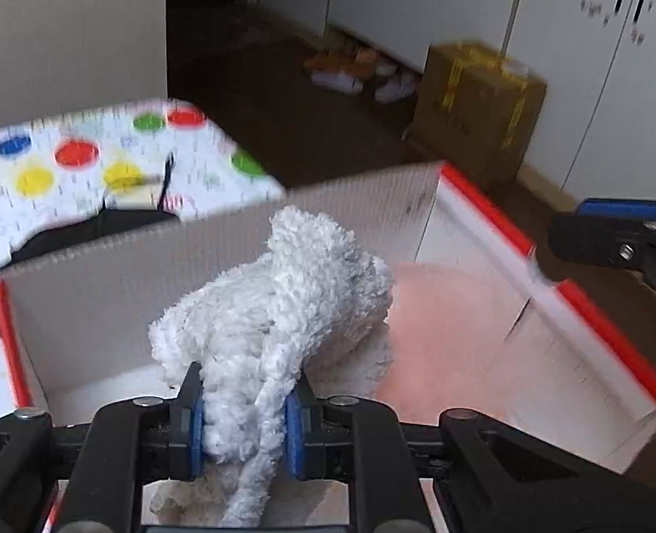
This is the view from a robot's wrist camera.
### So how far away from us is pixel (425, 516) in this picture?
6.4 cm.

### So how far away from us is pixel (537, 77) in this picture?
163.6 cm.

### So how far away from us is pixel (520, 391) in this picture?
32.1 cm.

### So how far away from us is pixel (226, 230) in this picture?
27.6 cm.

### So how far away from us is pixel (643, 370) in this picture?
24.0 cm.

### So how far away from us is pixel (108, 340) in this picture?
27.9 cm.

